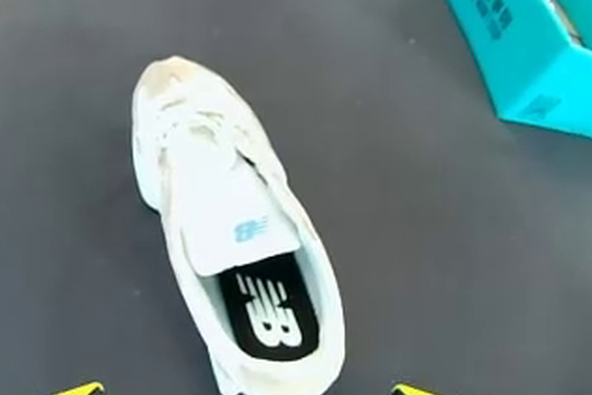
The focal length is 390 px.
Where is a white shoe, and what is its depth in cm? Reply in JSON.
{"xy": [263, 336], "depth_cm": 25.9}
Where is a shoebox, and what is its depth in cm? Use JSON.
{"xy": [546, 79], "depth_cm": 28.2}
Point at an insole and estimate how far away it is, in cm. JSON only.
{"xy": [266, 298], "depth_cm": 26.6}
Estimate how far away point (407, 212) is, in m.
0.331
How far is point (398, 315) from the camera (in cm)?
30.6
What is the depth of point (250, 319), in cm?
26.3
